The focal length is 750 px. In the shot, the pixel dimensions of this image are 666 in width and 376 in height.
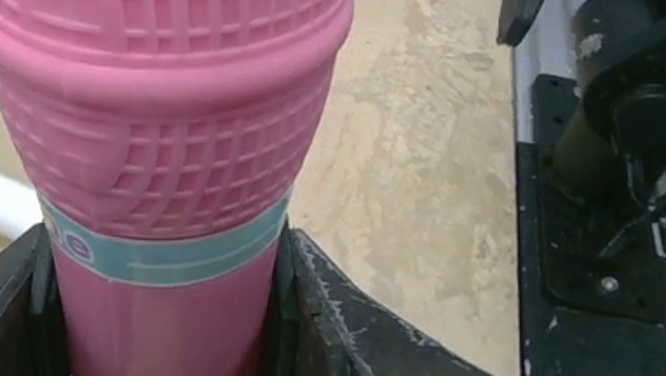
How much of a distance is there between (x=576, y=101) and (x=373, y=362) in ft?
1.734

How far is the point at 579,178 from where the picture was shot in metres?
0.507

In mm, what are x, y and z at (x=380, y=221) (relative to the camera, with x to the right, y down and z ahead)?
(28, 21, 493)

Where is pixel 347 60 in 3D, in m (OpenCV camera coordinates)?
(0.010, -0.100, 0.584)

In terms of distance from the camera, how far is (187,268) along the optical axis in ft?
0.320

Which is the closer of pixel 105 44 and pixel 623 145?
pixel 105 44

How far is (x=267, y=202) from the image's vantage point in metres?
0.097

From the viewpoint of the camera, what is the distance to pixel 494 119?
1.881 feet

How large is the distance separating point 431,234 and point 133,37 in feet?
1.425

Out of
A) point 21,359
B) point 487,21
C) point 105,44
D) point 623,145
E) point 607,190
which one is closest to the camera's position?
point 105,44

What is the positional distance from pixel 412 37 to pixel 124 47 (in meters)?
0.563

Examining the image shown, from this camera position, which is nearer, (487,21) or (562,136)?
(562,136)

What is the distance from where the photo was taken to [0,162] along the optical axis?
0.461 metres

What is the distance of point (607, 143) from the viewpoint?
47.3 cm

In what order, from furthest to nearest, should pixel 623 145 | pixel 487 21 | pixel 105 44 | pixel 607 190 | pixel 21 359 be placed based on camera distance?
pixel 487 21 → pixel 607 190 → pixel 623 145 → pixel 21 359 → pixel 105 44

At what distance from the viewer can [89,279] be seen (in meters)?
0.100

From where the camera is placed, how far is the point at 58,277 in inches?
4.35

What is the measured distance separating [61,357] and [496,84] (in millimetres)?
513

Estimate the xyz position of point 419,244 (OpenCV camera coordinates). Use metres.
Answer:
(0.051, 0.034, 0.488)

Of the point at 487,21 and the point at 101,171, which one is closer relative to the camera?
the point at 101,171

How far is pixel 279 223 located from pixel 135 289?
22mm

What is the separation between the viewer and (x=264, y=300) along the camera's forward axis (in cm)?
11.7

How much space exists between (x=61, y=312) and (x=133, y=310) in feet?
0.089
